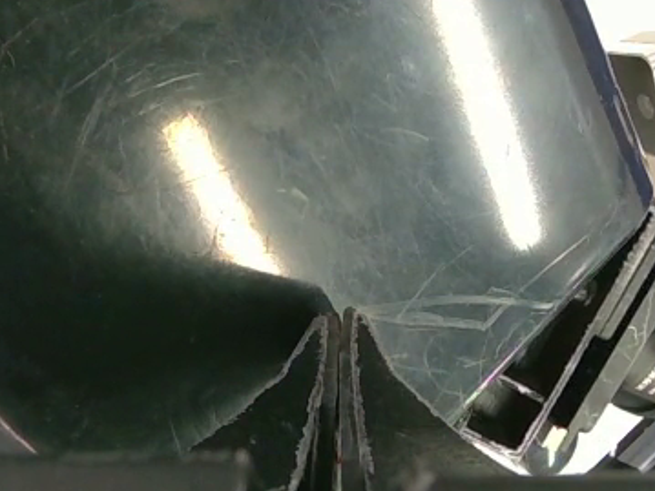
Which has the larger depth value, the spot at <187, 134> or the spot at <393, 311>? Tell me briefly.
the spot at <393, 311>
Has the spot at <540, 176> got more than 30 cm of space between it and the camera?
no
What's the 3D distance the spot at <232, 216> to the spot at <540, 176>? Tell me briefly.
Roughly 8.3 cm in a straight line.
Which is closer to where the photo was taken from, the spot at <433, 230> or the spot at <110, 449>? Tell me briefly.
Going with the spot at <110, 449>.
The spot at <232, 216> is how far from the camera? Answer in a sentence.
It's about 14.7 cm away.
